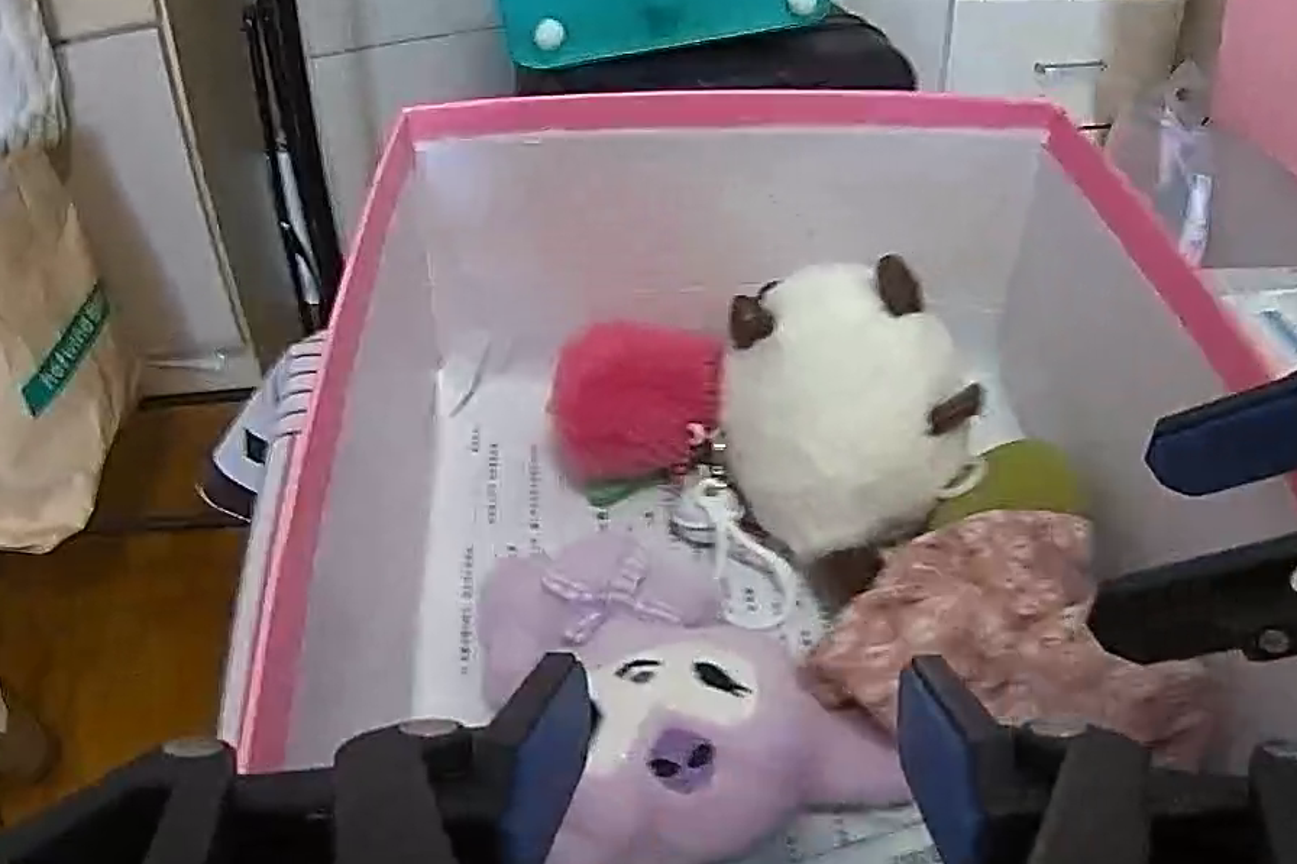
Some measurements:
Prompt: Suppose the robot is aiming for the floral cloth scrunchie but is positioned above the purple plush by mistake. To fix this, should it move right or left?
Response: Right.

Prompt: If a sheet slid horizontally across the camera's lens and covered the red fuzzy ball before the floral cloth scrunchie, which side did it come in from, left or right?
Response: Left.

